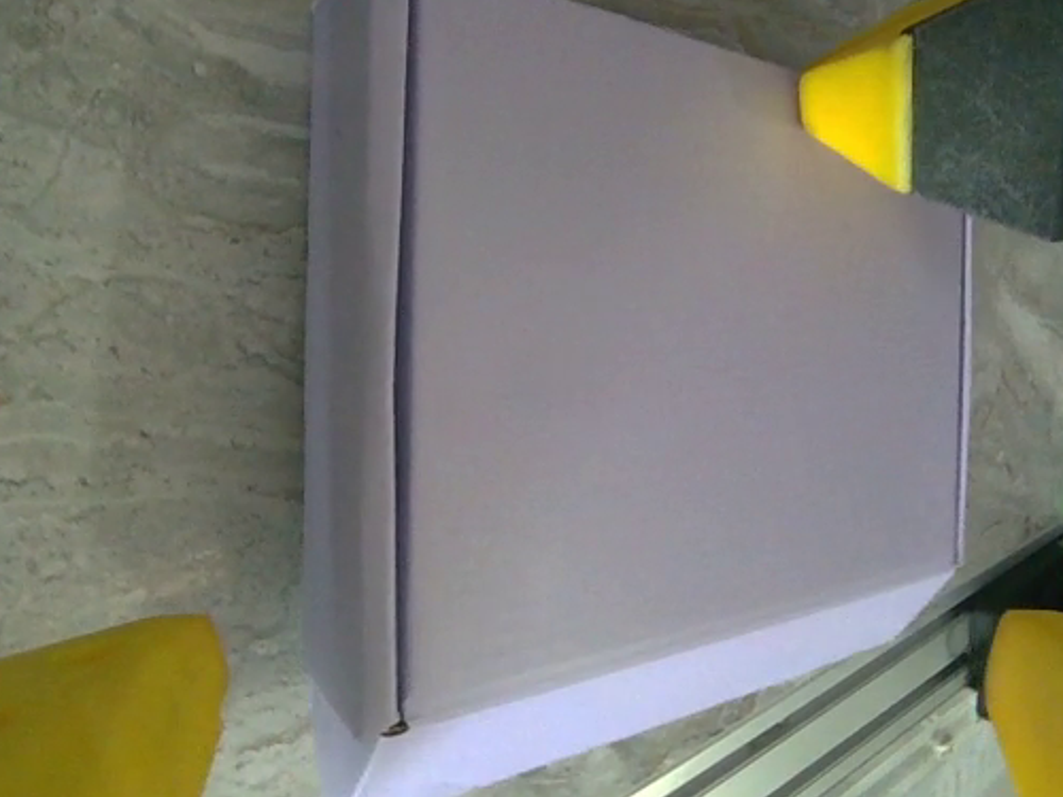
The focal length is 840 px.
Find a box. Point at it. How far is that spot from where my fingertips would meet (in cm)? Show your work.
Where the fingertips would meet: at (602, 661), depth: about 9.3 cm
Box: at (638, 355), depth: about 18.5 cm
Forward = object depth - fingertip depth = 18.5 - 9.3 = 9.2 cm
Right of the fingertips: about 0.9 cm
Down from the fingertips: about -3.3 cm
Distance = sqrt(forward^2 + right^2 + down^2) = sqrt(9.2^2 + 0.9^2 + (-3.3)^2) = 9.8 cm
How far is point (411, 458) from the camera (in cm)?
15.4
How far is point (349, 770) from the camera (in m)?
0.17
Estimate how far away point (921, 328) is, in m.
0.24
